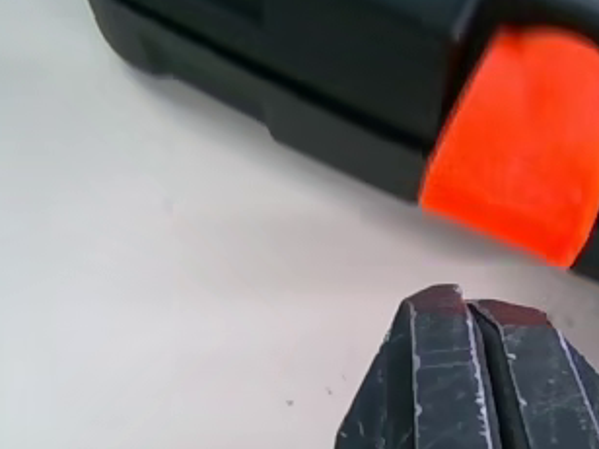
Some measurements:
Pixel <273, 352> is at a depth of 17.1 cm.
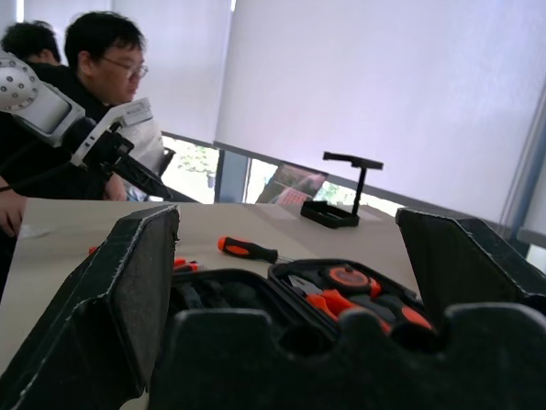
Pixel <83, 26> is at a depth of 86.8 cm.
